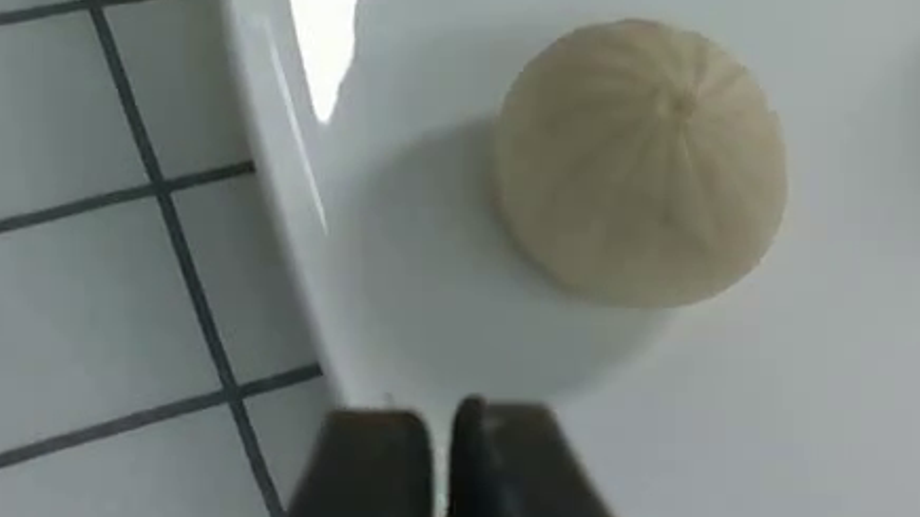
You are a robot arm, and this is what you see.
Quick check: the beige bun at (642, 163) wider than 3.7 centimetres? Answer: Yes
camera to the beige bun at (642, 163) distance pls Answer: The depth is 31.3 centimetres.
